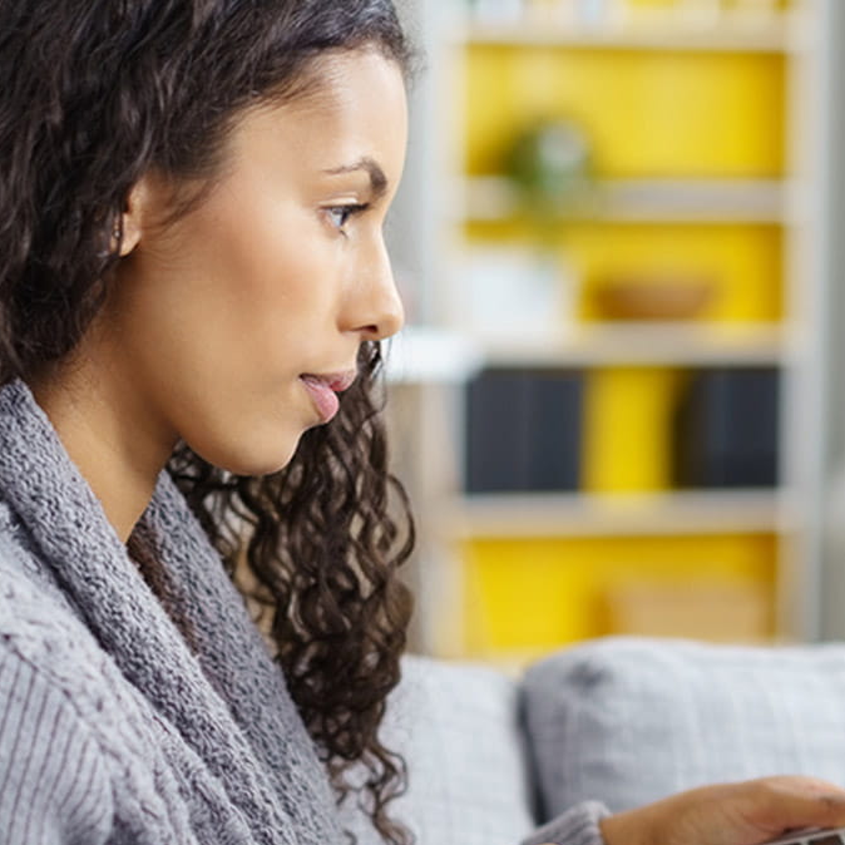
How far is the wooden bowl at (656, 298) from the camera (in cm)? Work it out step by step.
Opposite edges: (599, 298), (713, 298)
Physical span: about 25.8 cm
Apparent span = 713 - 599 = 114 px
Focal length: about 1920 px
Depth = focal length * physical span / apparent span = 1920 * 25.8 / 114 = 434.5 cm
